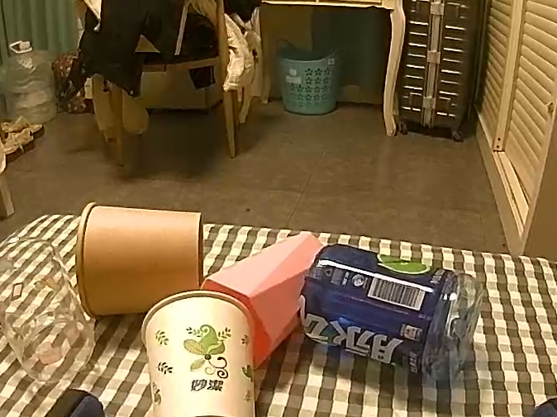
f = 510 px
> Compared with the white paper cup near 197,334, which side edge of the frame is the blue bottle near 386,308 closer to, right or left?
right
> Suppose the white paper cup got nudged directly toward the blue bottle near 386,308. Would it move to the right or left in the image?
right
> If each half of the frame held a separate inventory, which half's inventory, left or right, would be missing the brown paper tub near 134,256?
right
